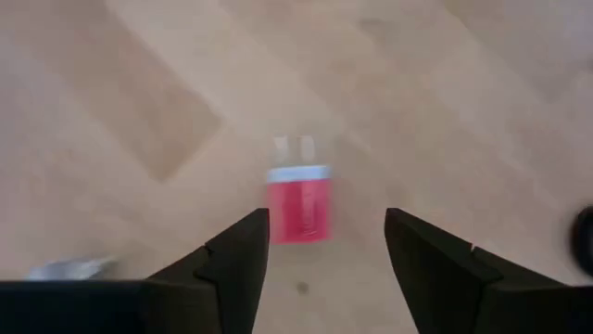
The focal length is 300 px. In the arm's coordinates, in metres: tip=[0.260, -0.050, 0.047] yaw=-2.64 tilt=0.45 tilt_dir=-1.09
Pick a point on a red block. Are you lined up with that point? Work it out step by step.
Red block: pixel (298, 206)
Going straight down, the gripper lands at: (321, 214)
Error right in the picture ≈ -0.011 m
Error up in the picture ≈ 0.004 m
Picture right, in the arm's axes = (cos(yaw), sin(yaw)) = (cos(-2.64), sin(-2.64)) = (-0.877, -0.481)
Picture up, in the arm's axes = (-sin(yaw), cos(yaw)) = (0.481, -0.877)
Move = error right × picture right + error up × picture up = -0.011 × (-0.877, -0.481) + 0.004 × (0.481, -0.877) = (0.012, 0.002) m
Target = tip + move = (0.260, -0.050) + (0.012, 0.002) = (0.272, -0.048) m
Length of the move = √(0.012² + 0.002²) = 0.012 m
Lined up (within 0.02 m)? 0.012 < 0.02, so yes
